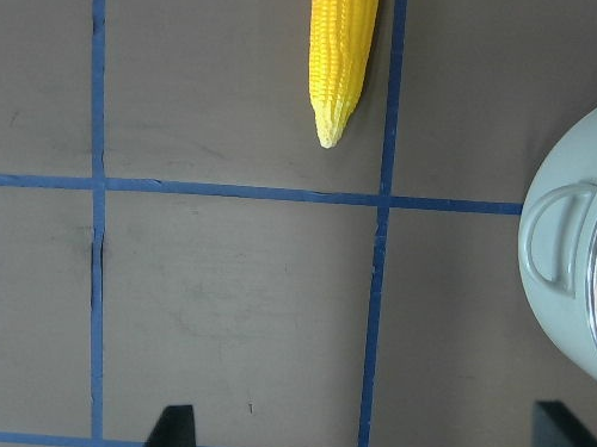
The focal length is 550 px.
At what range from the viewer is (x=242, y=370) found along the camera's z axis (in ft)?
1.607

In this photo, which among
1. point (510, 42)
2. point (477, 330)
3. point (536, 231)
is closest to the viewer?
point (536, 231)

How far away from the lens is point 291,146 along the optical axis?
17.98 inches

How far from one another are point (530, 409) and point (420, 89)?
0.297 m

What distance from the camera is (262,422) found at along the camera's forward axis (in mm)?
498

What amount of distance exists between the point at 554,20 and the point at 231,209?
30.3cm

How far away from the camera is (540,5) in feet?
1.408

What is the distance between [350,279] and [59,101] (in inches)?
11.12

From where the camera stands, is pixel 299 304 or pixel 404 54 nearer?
pixel 404 54

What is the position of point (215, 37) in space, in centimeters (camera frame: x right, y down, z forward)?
(-6.7, -15.0, 44.5)

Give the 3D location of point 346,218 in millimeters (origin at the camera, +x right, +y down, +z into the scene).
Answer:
(41, -4, 464)

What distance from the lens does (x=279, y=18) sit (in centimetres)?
44.1

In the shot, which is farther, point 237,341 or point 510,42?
point 237,341

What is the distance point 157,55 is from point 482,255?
1.039 feet

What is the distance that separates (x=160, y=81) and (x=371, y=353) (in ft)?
0.954

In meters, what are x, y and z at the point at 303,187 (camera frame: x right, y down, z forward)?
(0.005, -0.030, 0.462)

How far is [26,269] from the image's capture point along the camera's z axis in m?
0.482

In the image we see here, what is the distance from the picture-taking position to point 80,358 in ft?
1.621

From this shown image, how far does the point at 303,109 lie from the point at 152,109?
124 millimetres

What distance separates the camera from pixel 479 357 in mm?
479

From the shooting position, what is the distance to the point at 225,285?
1.567 feet

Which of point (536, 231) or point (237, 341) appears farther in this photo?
point (237, 341)

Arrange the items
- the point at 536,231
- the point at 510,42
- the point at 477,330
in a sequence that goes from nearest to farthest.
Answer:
1. the point at 536,231
2. the point at 510,42
3. the point at 477,330
